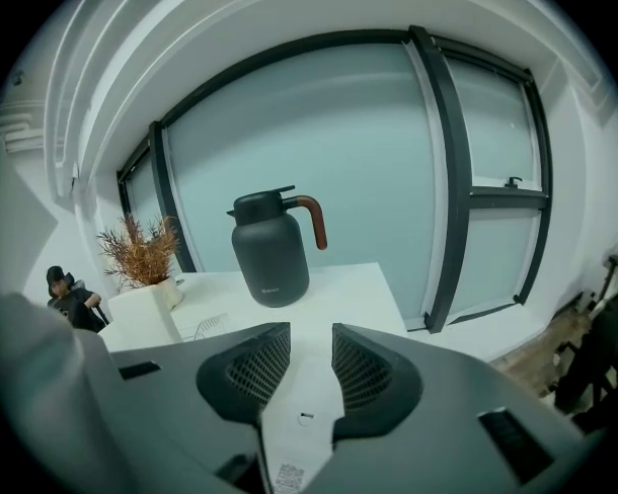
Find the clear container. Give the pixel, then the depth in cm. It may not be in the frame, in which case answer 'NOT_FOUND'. NOT_FOUND
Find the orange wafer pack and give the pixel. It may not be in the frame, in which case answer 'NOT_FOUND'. NOT_FOUND
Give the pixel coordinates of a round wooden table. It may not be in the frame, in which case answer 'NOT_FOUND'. NOT_FOUND
